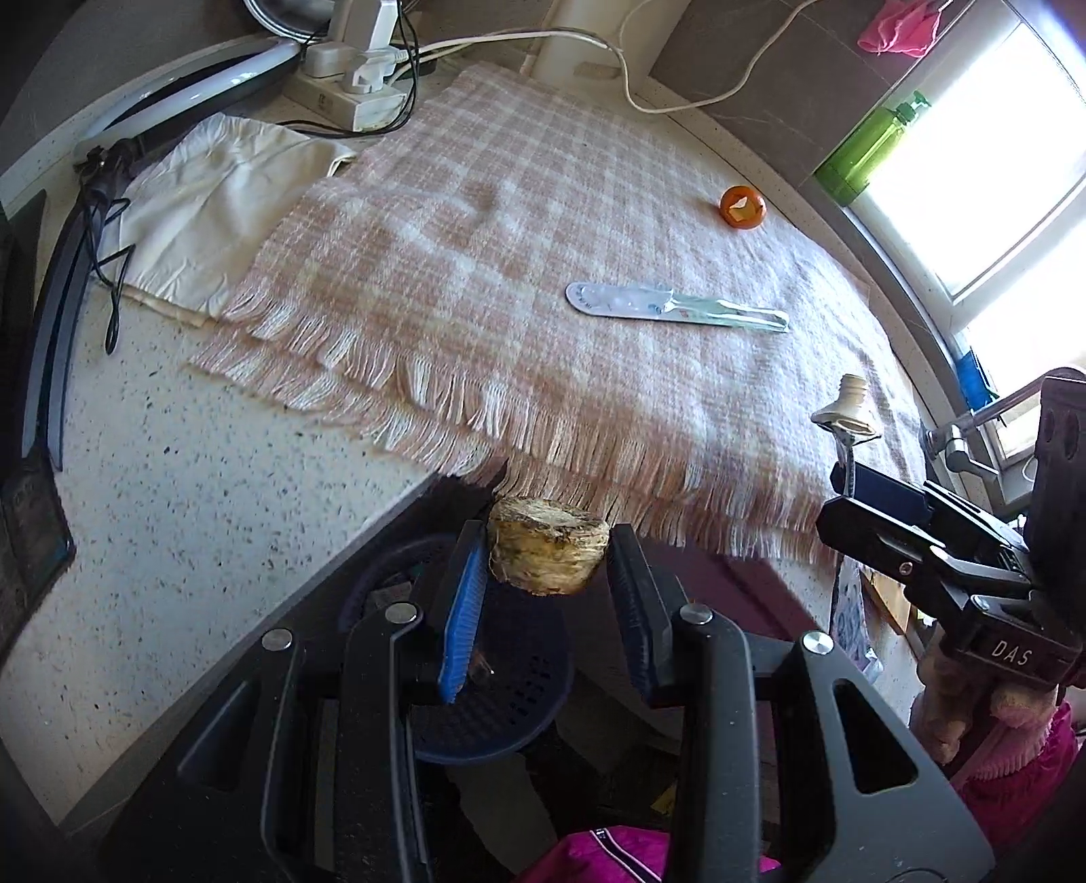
Q1. Suppose a camera move to centre the orange peel is too large. Which side of centre will the orange peel end up on, right or left?
A1. left

Q2. Pulling the orange peel toward the side edge of the photo it's closest to: left or right?
A2. right

Q3. Which way should the wrist camera pan, left or right, to bring the white cloth at 225,197 to the middle of the image?
A3. left

